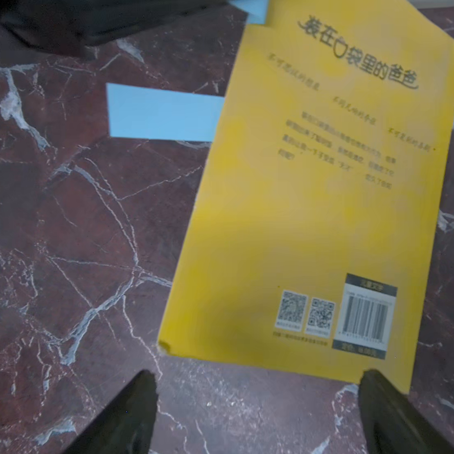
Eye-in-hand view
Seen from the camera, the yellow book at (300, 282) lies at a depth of 14.0 centimetres.
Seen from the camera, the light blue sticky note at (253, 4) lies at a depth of 11.9 centimetres.
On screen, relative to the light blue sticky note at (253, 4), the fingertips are lower.
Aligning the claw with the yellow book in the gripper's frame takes 2.1 centimetres right and 0.1 centimetres up.
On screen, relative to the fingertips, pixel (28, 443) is lower.
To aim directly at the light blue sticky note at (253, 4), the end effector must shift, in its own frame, up.
